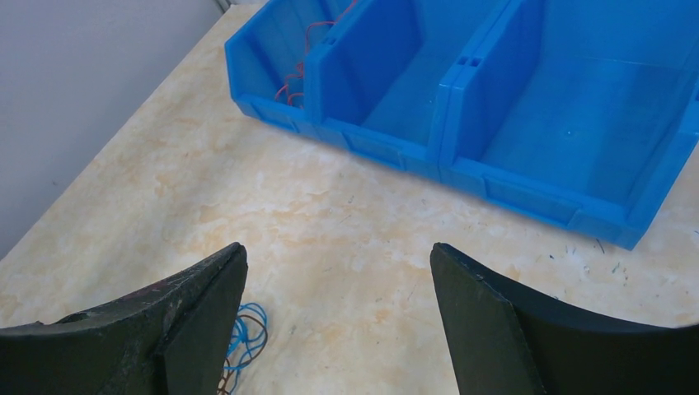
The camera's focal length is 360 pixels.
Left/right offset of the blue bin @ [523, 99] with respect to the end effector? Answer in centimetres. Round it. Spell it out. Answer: Right by nineteen centimetres.
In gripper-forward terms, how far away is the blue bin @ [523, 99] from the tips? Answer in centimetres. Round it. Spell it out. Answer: Twenty-five centimetres.
